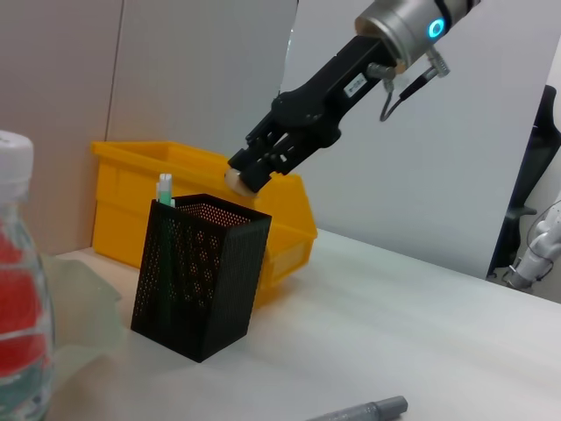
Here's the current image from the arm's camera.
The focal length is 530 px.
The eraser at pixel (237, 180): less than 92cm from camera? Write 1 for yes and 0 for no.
1
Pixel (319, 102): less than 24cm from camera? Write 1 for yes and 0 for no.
0
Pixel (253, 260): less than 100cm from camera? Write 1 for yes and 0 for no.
1
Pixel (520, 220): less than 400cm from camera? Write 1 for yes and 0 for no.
1
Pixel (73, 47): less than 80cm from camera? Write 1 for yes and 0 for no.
1
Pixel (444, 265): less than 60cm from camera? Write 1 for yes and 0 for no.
0
